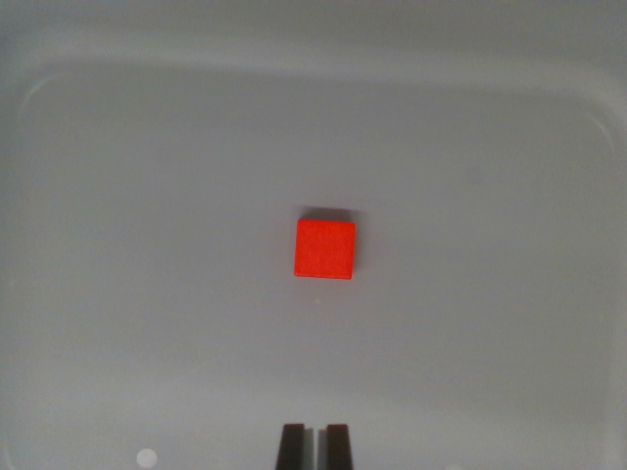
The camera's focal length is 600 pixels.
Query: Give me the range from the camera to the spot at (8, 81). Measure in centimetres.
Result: Approximately 45.9 centimetres.
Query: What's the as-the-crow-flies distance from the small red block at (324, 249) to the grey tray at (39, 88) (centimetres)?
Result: Somewhere around 25.0 centimetres.
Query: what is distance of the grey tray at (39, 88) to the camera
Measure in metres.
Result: 0.462 metres or so.
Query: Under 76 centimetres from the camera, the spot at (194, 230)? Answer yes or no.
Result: yes
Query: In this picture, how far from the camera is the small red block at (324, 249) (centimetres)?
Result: Depth: 45.4 centimetres.
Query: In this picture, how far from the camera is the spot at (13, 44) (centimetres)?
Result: It's 45.7 centimetres away.
